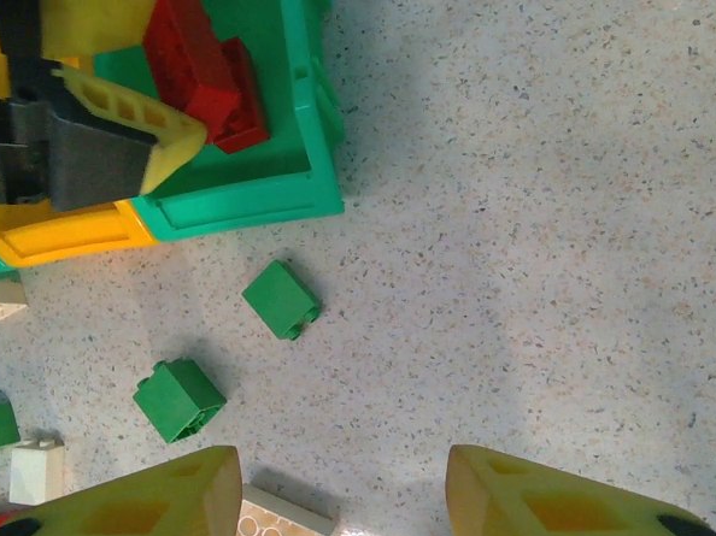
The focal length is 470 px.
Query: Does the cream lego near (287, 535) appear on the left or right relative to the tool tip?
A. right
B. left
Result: B
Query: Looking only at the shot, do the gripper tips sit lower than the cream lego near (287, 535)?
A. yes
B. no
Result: B
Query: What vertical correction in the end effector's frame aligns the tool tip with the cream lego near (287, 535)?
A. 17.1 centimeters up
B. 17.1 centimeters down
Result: B
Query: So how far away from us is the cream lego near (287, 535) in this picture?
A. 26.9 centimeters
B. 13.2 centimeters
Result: A
